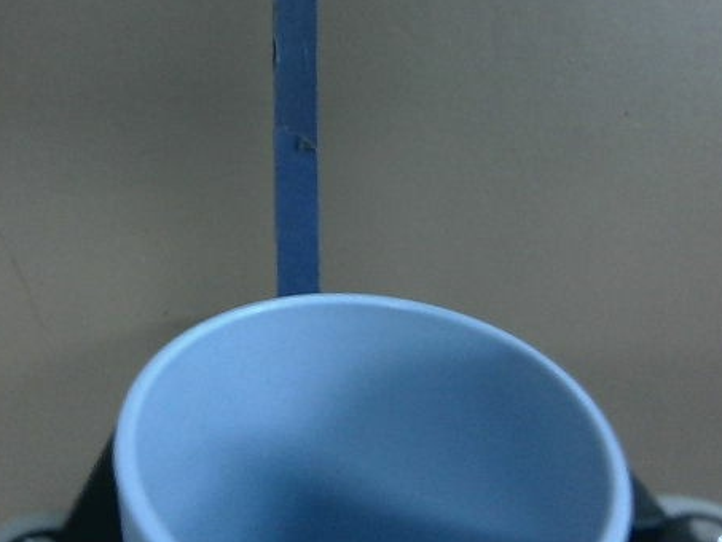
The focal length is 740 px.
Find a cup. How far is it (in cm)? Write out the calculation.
Location: (322, 424)
Opposite edges: (118, 425), (608, 425)
Apparent span = 608 - 118 = 490 px
Actual span ≈ 8.3 cm
Depth = focal length · actual span / apparent span = 740 · 8.3 / 490 = 12.5 cm
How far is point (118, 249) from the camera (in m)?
0.17
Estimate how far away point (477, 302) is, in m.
0.18
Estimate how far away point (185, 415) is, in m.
0.13
